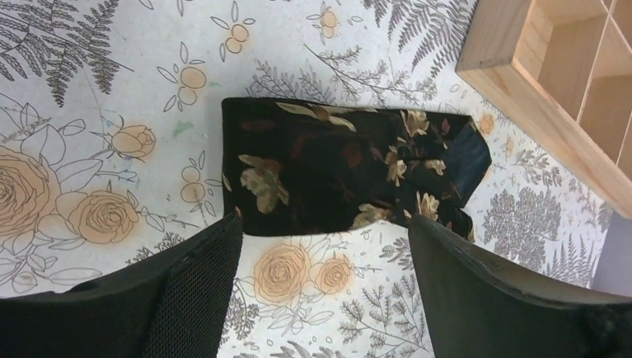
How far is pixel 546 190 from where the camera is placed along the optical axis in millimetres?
390

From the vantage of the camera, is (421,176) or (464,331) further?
(421,176)

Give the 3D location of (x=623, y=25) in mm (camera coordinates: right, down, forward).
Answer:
(356, -177, 397)

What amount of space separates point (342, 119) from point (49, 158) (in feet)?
0.439

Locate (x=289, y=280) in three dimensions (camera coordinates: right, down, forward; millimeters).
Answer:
(-17, 66, 233)

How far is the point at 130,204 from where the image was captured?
0.181 m

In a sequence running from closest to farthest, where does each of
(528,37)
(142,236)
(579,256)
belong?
1. (142,236)
2. (528,37)
3. (579,256)

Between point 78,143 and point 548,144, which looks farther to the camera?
point 548,144

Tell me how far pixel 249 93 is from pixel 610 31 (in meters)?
0.355

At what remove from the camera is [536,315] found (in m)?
0.059

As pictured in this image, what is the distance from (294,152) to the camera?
0.530ft

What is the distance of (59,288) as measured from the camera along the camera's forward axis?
0.558 feet

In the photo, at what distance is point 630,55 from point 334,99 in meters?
0.337

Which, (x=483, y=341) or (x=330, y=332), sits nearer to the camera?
(x=483, y=341)

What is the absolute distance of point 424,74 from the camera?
27.3cm

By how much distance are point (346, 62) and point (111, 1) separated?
0.439 feet

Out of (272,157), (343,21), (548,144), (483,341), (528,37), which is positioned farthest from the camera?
(548,144)

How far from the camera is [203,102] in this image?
0.193m

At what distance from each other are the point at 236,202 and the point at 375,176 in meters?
0.068

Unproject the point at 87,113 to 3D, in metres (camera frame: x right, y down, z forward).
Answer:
(-0.106, -0.030, 0.167)

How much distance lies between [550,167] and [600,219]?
0.171m

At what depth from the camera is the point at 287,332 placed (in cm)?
23.7

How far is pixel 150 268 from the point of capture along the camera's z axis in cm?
9.0
